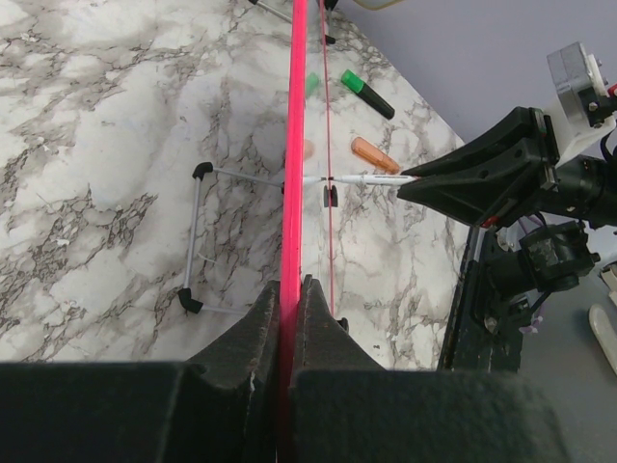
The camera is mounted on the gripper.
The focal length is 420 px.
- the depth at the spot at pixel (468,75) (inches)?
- ~30.1in
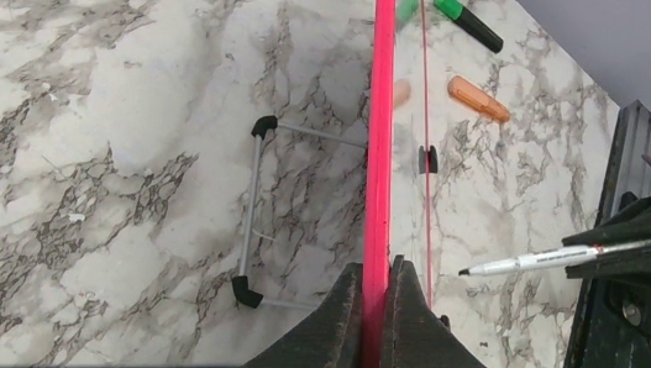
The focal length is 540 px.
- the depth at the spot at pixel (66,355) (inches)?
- ~12.4in
